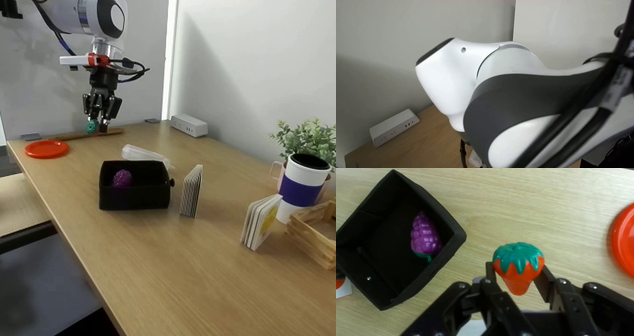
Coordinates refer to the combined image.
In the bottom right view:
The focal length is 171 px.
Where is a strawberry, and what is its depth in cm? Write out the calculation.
Pixel: (518, 276)
Edge pixels: (496, 249), (534, 278)
Span in pixels = sqrt((534 - 496)**2 + (278 - 249)**2) = 48 px
Physical span ~ 4.2 cm
Distance = focal length * physical span / span in pixels = 171 * 4.2 / 48 = 15.0 cm
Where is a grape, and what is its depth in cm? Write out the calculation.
Pixel: (425, 234)
Edge pixels: (410, 233), (438, 233)
Span in pixels = 438 - 410 = 28 px
Physical span ~ 4.3 cm
Distance = focal length * physical span / span in pixels = 171 * 4.3 / 28 = 26.3 cm
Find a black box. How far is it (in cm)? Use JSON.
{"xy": [436, 210], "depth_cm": 23.9}
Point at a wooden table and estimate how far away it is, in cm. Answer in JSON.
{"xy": [533, 202], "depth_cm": 27.9}
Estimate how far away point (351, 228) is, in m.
0.27
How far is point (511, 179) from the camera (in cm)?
28.1
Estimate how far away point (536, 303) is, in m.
0.28
